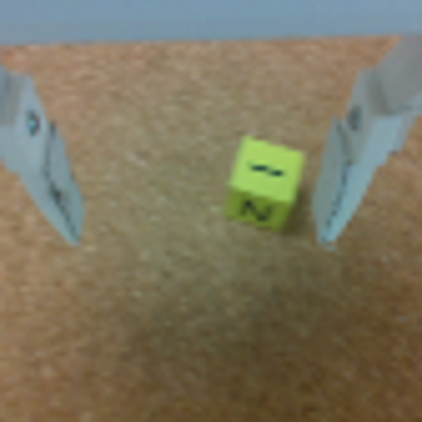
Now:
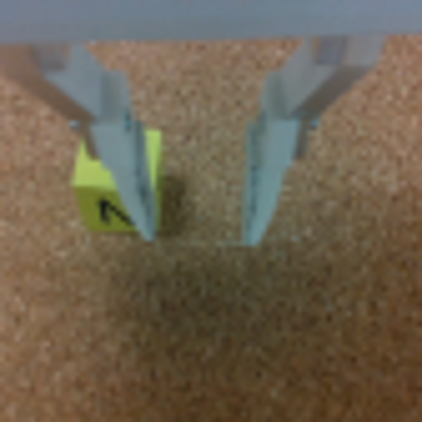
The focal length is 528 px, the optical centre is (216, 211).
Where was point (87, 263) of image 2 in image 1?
[222, 243]
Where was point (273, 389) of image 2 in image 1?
[348, 371]
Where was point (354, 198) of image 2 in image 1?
out of view
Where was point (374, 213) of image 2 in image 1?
out of view
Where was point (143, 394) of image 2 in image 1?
[252, 351]
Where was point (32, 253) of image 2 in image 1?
[182, 226]
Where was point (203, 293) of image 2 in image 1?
[306, 287]
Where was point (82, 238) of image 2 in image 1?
[220, 222]
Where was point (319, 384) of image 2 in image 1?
[382, 376]
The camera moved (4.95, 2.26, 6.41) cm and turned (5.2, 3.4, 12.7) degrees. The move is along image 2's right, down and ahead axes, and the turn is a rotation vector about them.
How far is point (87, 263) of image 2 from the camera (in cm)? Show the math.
In image 1: (222, 243)
Lens distortion: small
Without the rotation = (222, 243) rotated by (-5.2, -3.4, -12.7) degrees = (203, 293)
Shift in x = 203 - 87 = 116 px
Pixels from centre = 203 - 216 = -13 px
Depth = (focal length × move right - pixels from centre × move ahead) / shift = (528 × 4.95 - (-13) × 6.41) / 116 = (2613.6 - (-83.33)) / 116 = 2696.93 / 116 = 23.2 cm
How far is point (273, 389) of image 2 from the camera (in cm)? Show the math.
In image 1: (348, 371)
Lens distortion: small
Without the rotation = (348, 371) rotated by (-5.2, -3.4, -12.7) degrees = (356, 391)
Shift in x = 356 - 273 = 83 px
Pixels from centre = 356 - 216 = 140 px
Depth = (focal length × move right - pixels from centre × move ahead) / shift = (528 × 4.95 - 140 × 6.41) / 83 = (2613.6 - 897.4) / 83 = 1716.2 / 83 = 20.7 cm
